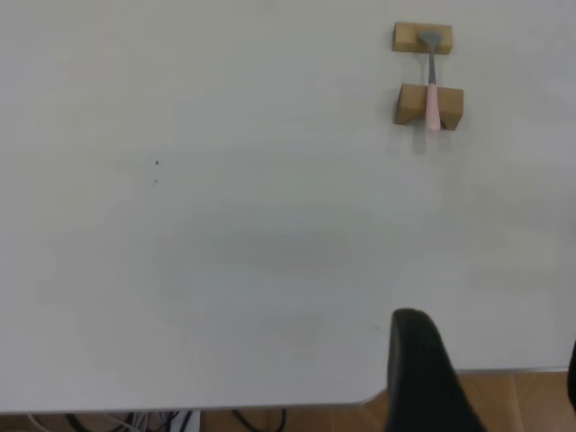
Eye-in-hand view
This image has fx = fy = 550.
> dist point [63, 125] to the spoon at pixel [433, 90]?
It comes to 357 mm.
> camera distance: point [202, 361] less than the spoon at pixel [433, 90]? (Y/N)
Y.
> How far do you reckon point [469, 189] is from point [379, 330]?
~160 mm
